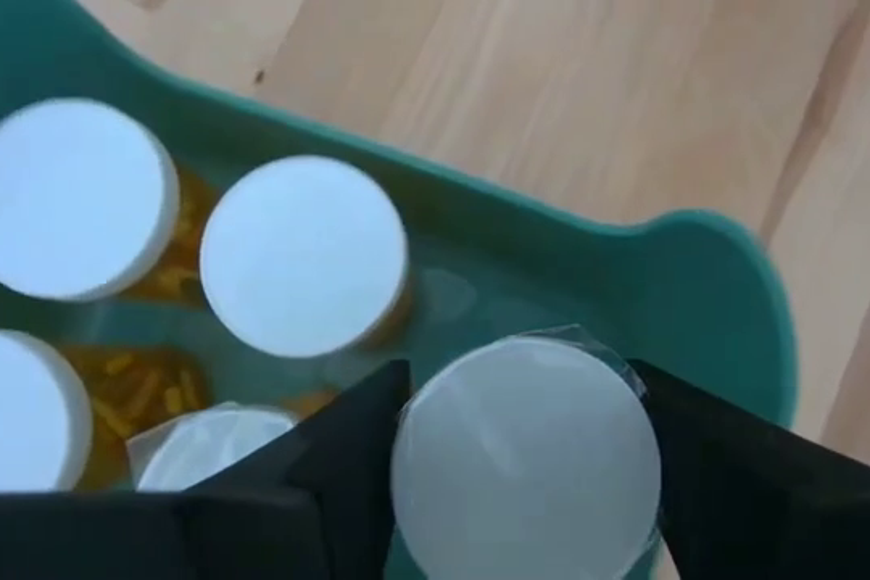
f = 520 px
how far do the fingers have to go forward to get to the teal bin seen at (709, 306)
0.7 inches.
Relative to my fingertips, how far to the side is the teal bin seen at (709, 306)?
Right: 1.8 inches.
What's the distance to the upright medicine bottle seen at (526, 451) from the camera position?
3.3 inches.
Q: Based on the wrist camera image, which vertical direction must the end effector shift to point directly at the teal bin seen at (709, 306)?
Up.
